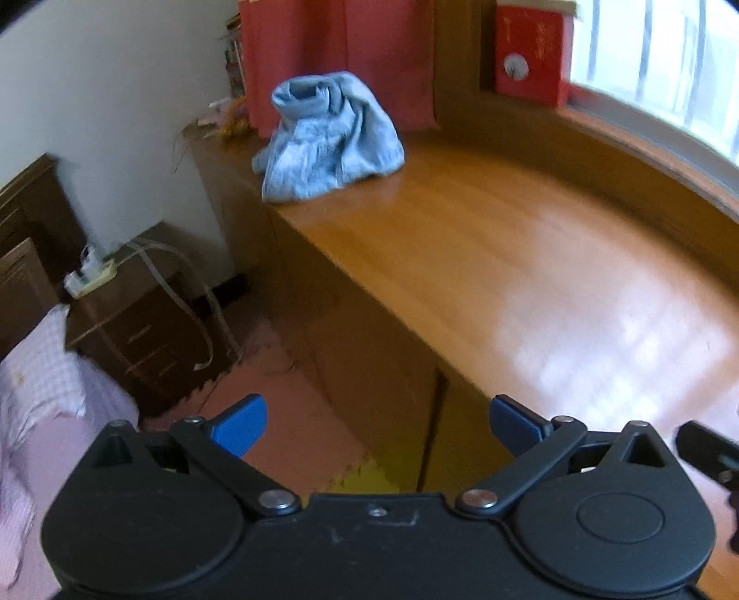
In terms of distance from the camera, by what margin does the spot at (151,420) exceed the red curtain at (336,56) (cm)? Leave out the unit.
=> 51.8
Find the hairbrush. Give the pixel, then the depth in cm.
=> no hairbrush in view
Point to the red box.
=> (530,51)
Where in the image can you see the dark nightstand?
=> (129,319)
